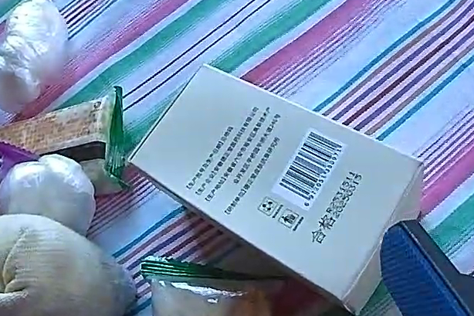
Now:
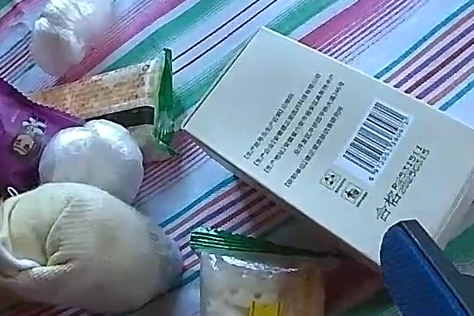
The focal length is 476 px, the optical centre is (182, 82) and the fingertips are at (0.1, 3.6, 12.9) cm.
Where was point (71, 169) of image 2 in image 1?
[26, 202]
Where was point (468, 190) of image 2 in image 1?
[399, 213]
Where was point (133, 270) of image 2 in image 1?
[88, 297]
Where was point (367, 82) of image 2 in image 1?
[302, 114]
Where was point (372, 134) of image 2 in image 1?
[306, 162]
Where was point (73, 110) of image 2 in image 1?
[29, 145]
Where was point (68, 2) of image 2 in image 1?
[23, 41]
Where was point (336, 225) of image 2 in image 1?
[275, 249]
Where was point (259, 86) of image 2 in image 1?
[201, 120]
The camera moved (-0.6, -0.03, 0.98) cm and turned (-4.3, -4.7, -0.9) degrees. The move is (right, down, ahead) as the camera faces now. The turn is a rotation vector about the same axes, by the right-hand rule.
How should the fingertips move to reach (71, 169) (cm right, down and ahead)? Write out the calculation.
Match in image 1: (26, 202)
Lens distortion: too large to triangulate
Depth by eye ≈ 18.9 cm
Right of the camera ≈ -4.5 cm
Down from the camera ≈ 3.6 cm
From the fingertips = (right, down, depth) - fingertips = (-4.5, 3.6, 18.9) - (0.1, 3.6, 12.9) = (-4.6, 0.0, 6.0) cm
Would closing now pinch that exact spot? no
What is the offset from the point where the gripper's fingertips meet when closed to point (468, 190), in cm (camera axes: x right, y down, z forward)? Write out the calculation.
Match in image 1: (399, 213)
Lens distortion: too large to triangulate
Depth by eye ≈ 11.7 cm
Right of the camera ≈ 8.3 cm
Down from the camera ≈ 3.1 cm
From the fingertips = (right, down, depth) - fingertips = (8.3, 3.1, 11.7) - (0.1, 3.6, 12.9) = (8.2, -0.5, -1.2) cm
Would closing now pinch that exact spot? no
